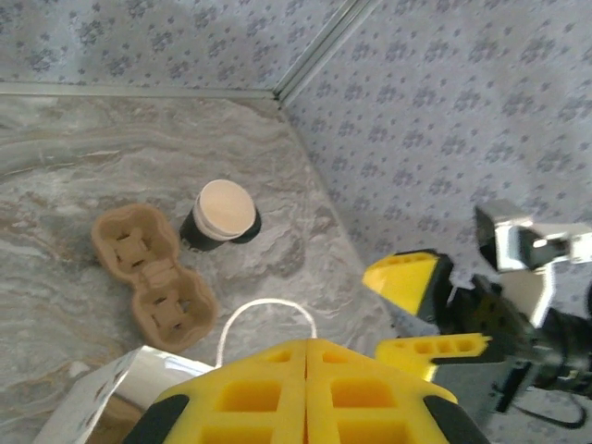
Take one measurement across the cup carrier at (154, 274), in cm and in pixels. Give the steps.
True size ≈ 21.6 cm
Edges: (116, 208), (194, 343)
Apparent size = √((194 − 116)² + (343 − 208)²) = 156 px
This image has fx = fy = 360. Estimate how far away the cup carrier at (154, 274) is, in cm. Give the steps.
Depth = focal length × true size ÷ apparent size = 360 × 21.6 ÷ 156 = 49.8 cm
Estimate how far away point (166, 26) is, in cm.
60.4
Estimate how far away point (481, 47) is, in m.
0.645
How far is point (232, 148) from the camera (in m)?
0.763
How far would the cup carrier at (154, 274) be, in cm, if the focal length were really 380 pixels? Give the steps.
Depth = focal length × true size ÷ apparent size = 380 × 21.6 ÷ 156 = 52.6 cm
